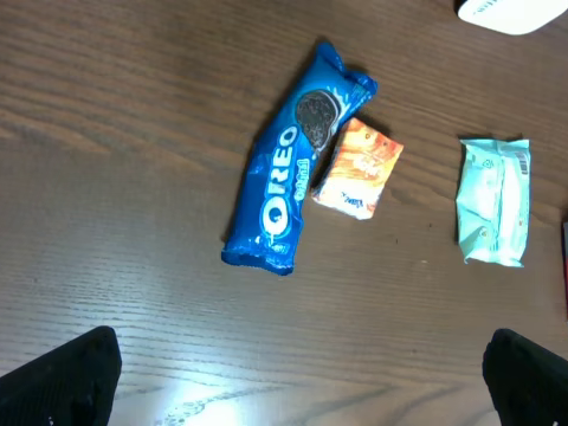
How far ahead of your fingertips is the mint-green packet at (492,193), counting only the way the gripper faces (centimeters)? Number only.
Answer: 26.1
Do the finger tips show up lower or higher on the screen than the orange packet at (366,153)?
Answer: lower
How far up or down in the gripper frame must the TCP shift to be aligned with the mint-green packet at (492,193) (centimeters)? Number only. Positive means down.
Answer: 6.9
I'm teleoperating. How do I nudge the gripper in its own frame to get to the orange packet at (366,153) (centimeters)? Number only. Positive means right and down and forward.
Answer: (5.4, 2.1, 23.3)
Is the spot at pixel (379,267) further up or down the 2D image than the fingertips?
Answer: up
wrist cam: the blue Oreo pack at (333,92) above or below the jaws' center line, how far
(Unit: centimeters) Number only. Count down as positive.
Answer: -2.5
